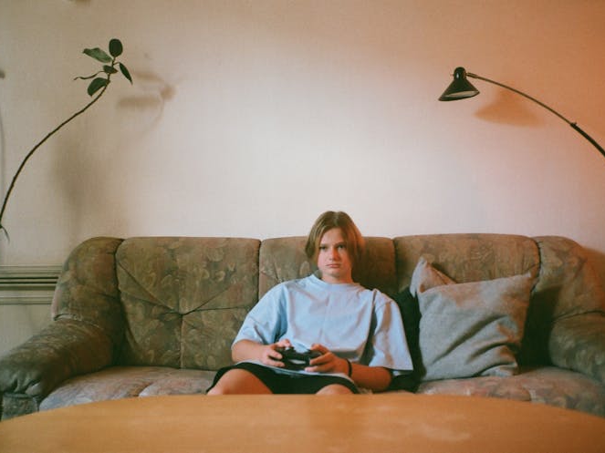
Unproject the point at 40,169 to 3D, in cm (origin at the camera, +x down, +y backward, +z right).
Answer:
(-30, -244, -137)

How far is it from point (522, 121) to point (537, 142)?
132 millimetres

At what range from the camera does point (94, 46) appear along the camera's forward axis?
242cm

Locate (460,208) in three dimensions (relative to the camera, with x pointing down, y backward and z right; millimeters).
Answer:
(-93, -2302, 804)

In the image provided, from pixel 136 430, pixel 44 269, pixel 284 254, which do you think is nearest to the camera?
pixel 136 430

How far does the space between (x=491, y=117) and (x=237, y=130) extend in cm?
130

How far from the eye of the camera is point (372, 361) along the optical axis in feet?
5.30

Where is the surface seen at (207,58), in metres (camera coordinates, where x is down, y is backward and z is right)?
(-0.87, -2.38, -0.49)

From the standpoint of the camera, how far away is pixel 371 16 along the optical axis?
7.59ft

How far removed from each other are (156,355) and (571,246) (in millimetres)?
1849

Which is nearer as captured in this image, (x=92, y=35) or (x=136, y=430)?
(x=136, y=430)

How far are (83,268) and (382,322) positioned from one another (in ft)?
4.29

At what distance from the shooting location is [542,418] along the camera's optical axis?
86cm

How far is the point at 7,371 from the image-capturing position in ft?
5.05

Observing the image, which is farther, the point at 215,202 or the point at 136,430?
the point at 215,202

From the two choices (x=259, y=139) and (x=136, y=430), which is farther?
(x=259, y=139)

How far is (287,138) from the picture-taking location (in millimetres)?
2353

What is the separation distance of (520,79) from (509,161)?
1.37 ft

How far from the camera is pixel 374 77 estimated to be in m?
2.32

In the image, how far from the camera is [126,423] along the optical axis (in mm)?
878

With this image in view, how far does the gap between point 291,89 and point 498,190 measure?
1174mm

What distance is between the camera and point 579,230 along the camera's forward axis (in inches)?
89.1

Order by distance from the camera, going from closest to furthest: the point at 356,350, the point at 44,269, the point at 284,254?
1. the point at 356,350
2. the point at 284,254
3. the point at 44,269
